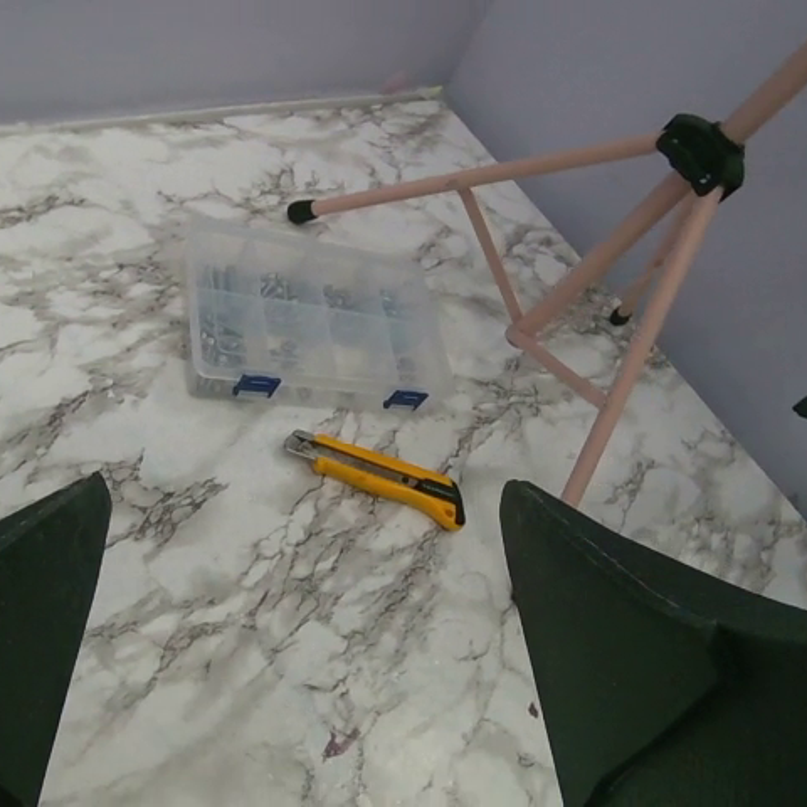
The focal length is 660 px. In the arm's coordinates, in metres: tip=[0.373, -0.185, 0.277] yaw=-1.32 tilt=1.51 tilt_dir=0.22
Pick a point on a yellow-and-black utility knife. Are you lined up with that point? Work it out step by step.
Yellow-and-black utility knife: at (379, 474)
Where the gripper would land if lowered vertically: (128, 718)
Offset right in the picture ≈ 0.144 m
Offset up in the picture ≈ 0.170 m
Picture right, in the arm's axes = (cos(yaw), sin(yaw)) = (cos(-1.32), sin(-1.32)) = (0.248, -0.969)
Picture up, in the arm's axes = (-sin(yaw), cos(yaw)) = (0.969, 0.248)
Move = offset right · picture right + offset up · picture up = 0.144 · (0.248, -0.969) + 0.170 · (0.969, 0.248) = (0.200, -0.097) m
Goal = tip + move = (0.373, -0.185) + (0.200, -0.097) = (0.573, -0.282) m
Distance to move = √(0.200² + (-0.097)²) = 0.222 m
Lined up (within 0.02 m)? 0.222 ≥ 0.02, so no
